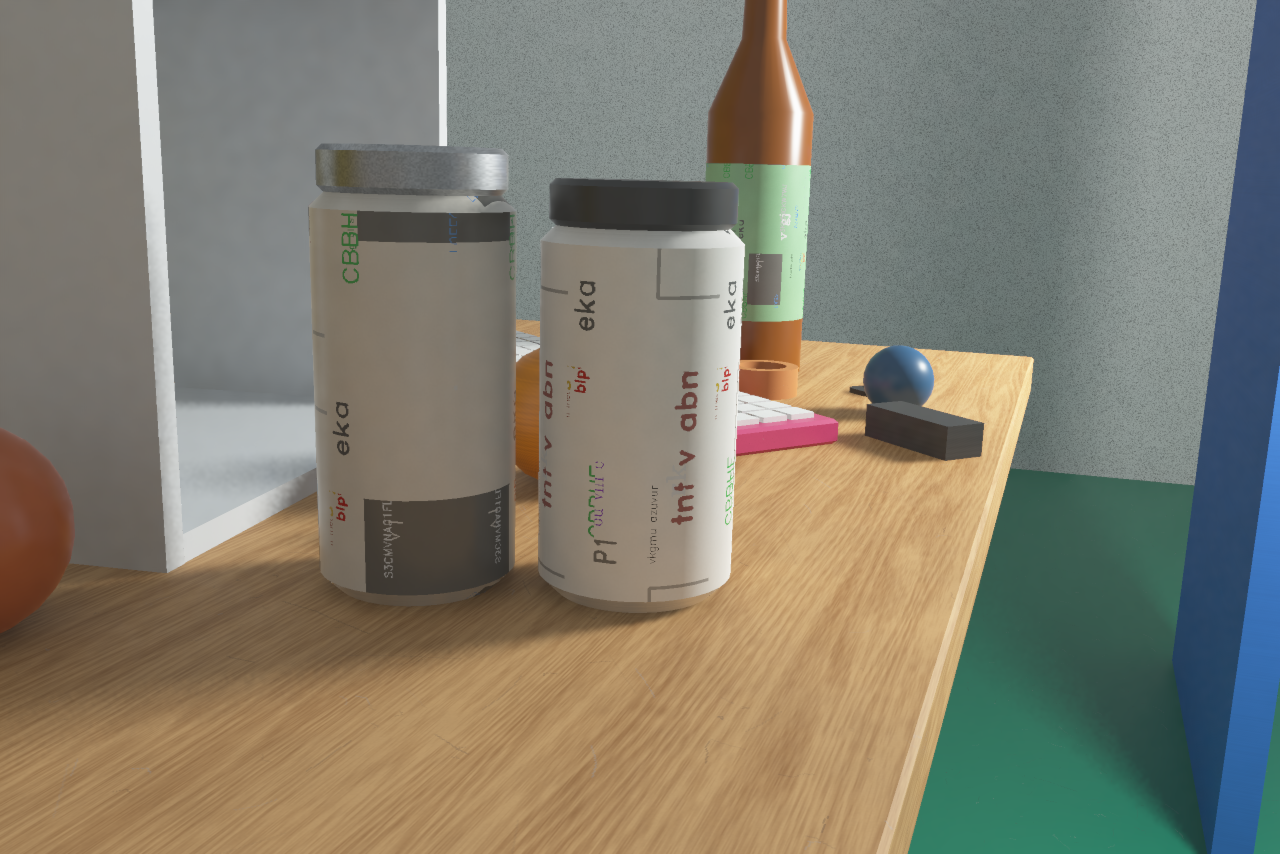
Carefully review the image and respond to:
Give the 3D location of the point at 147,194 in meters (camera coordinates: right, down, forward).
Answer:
(-0.163, -0.077, 0.393)

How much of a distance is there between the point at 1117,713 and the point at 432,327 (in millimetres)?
1904

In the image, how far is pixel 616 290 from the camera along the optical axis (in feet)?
1.199

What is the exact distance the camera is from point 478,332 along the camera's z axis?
37.9 cm

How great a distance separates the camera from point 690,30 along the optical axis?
12.146 ft

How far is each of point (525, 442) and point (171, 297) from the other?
11.54 inches

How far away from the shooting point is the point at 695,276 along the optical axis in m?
0.368

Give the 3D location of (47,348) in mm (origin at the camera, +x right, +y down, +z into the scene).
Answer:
(-205, -27, 411)

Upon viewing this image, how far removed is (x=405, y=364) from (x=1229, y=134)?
11.478 ft

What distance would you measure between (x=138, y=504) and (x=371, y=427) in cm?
10.3

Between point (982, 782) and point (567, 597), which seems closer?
point (567, 597)

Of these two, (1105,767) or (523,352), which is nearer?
(523,352)

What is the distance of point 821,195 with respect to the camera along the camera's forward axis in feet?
12.072

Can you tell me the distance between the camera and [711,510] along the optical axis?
0.390 m

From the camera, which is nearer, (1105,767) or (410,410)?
(410,410)

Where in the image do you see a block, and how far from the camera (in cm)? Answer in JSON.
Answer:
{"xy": [924, 430], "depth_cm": 62.8}

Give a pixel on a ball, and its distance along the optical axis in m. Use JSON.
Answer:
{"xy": [898, 376], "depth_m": 0.709}

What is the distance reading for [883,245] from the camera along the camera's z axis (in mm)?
3653

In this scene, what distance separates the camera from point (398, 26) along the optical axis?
63.3cm
